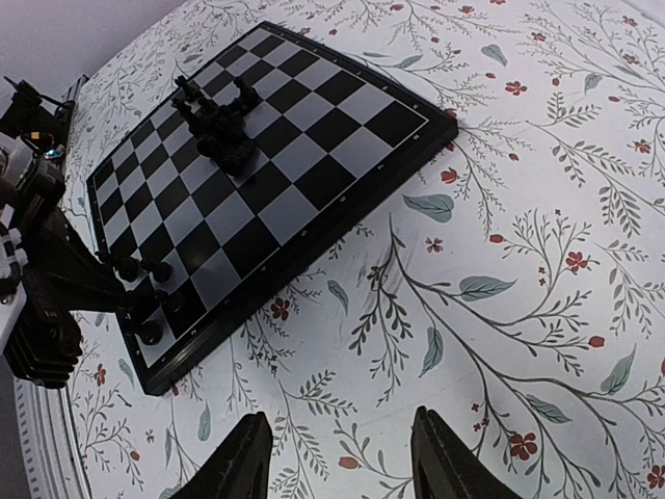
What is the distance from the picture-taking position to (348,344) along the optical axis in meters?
0.197

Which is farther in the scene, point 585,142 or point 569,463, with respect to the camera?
point 585,142

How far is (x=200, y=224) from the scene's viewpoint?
0.247 meters

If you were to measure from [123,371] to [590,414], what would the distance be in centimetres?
32.3

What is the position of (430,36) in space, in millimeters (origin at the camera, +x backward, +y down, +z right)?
(-278, -193, 88)

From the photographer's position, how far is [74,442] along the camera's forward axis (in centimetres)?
22.9

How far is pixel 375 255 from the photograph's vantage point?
8.40 inches

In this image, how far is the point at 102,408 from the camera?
0.765 ft

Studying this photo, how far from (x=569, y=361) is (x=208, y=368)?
221mm

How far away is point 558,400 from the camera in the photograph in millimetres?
148

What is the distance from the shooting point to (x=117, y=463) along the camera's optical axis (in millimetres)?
209

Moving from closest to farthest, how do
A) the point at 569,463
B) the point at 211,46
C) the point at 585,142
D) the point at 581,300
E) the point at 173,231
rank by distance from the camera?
the point at 569,463
the point at 581,300
the point at 585,142
the point at 173,231
the point at 211,46

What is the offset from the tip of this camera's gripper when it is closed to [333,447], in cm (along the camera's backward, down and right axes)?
(-8.2, 5.9, -0.2)

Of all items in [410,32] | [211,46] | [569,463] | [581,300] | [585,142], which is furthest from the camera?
[211,46]

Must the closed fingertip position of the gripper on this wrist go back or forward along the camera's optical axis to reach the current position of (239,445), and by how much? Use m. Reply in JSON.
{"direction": "back", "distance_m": 0.019}

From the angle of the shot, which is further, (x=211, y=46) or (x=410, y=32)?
(x=211, y=46)

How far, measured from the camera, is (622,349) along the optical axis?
0.144 meters

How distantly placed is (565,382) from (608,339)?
3.5cm

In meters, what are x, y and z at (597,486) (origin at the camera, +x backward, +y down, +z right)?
(-0.120, 0.125, 0.139)

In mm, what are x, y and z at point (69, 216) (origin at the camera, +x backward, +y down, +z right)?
(-358, -38, -333)

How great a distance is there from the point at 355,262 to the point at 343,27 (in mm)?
262

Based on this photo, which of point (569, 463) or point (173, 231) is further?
point (173, 231)

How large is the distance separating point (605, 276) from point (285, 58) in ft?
1.020

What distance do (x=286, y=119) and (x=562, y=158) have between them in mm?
204

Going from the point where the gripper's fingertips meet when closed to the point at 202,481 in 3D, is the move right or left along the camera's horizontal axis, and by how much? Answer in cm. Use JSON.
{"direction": "left", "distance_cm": 2.9}

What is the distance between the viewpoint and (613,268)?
0.530 feet

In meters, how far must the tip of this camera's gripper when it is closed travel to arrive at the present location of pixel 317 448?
0.105
